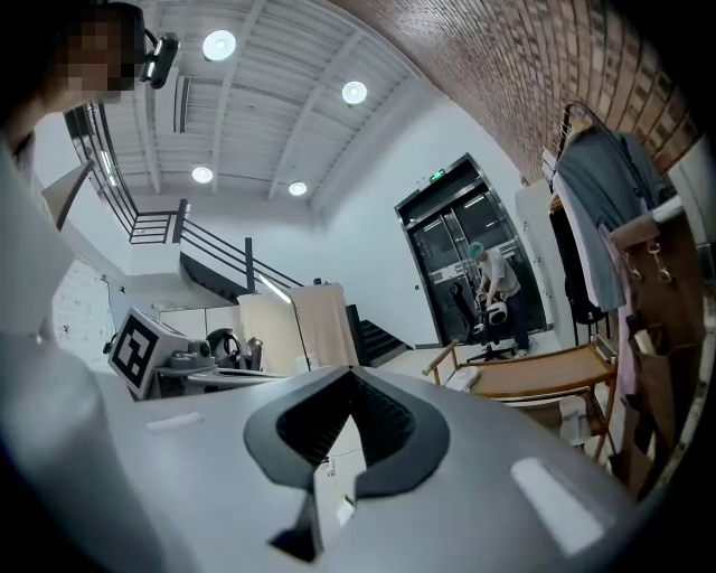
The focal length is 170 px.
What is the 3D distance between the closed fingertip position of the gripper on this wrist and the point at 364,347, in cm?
308.1

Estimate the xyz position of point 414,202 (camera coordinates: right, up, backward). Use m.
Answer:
(1.282, 1.795, -3.374)

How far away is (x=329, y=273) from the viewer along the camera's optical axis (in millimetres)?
5287

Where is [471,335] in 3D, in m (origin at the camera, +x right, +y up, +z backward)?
(1.386, -0.610, -1.752)

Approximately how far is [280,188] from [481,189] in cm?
559.8

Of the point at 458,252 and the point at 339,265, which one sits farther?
the point at 339,265

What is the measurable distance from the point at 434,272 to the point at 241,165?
577.2cm

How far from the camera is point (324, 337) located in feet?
9.47

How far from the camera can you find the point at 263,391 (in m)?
0.07

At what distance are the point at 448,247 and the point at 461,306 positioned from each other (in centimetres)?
153.6

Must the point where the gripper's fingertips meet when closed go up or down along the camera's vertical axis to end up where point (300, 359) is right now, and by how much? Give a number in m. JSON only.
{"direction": "down", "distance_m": 1.069}

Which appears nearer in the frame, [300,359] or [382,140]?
[300,359]

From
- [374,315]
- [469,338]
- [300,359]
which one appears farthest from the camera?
[374,315]

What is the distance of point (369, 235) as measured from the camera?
4.24 meters

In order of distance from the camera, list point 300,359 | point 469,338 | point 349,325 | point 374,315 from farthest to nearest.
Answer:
point 374,315 → point 349,325 → point 300,359 → point 469,338

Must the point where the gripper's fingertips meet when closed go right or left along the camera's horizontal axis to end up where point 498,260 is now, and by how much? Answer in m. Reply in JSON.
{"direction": "right", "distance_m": 1.778}

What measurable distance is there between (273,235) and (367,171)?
320.7cm

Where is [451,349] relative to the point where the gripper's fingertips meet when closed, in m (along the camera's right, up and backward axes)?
(0.492, -0.279, -0.655)

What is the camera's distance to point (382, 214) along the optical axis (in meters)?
3.90

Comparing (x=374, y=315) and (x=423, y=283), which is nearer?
(x=423, y=283)

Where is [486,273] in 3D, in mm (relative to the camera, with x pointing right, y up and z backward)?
(1739, 142, -1932)

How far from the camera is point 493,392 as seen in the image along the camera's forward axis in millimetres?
454

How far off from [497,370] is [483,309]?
1.71 meters

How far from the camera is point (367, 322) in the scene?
4304 mm

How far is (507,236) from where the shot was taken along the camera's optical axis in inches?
86.11

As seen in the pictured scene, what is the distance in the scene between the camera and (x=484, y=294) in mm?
1923

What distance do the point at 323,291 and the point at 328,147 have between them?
13.816 feet
